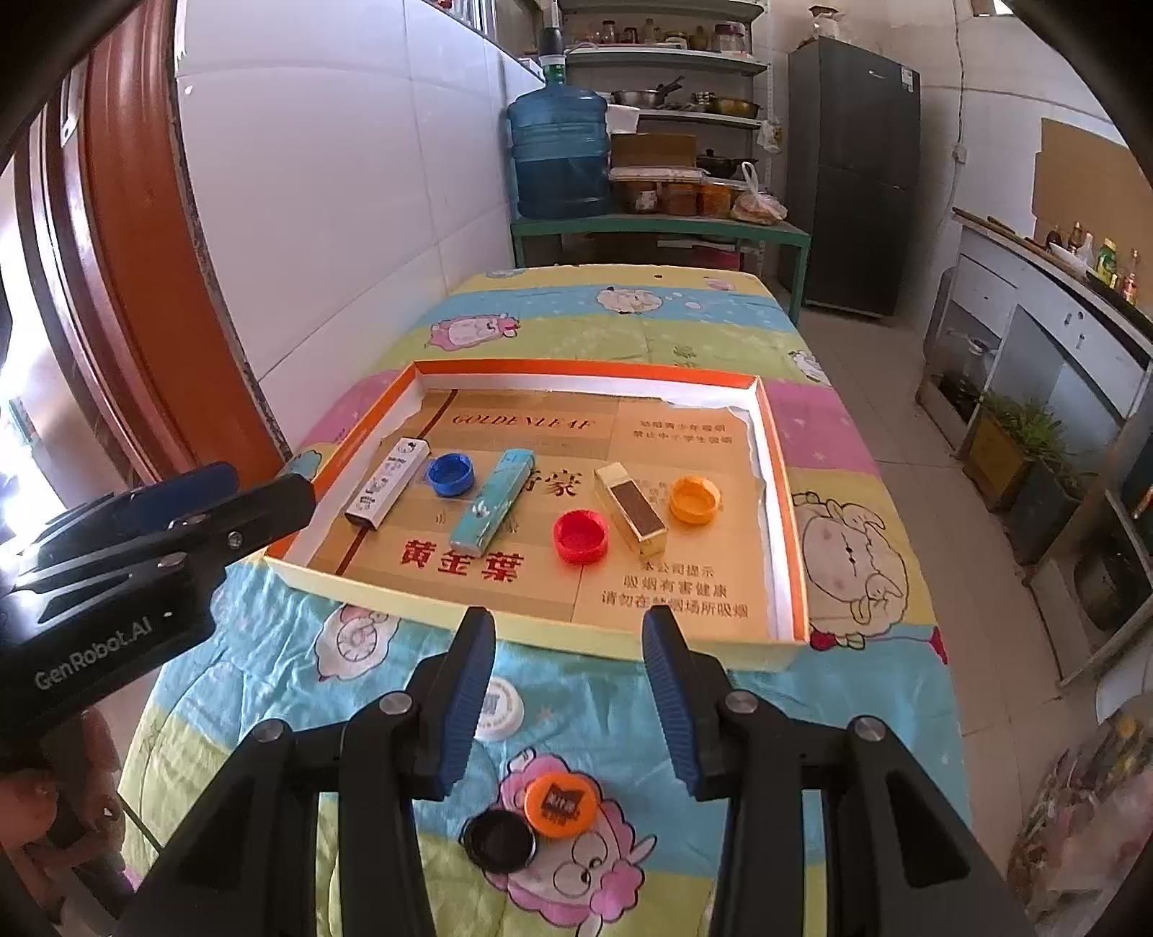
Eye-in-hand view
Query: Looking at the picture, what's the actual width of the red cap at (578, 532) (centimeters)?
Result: Approx. 3.1 centimeters.
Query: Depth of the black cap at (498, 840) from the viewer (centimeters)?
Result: Approx. 14.0 centimeters.
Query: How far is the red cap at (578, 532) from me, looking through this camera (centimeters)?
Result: Approx. 25.5 centimeters.
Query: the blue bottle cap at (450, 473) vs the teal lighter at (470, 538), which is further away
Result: The blue bottle cap.
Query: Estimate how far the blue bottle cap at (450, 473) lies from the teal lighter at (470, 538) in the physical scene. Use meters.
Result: Approx. 0.069 meters.
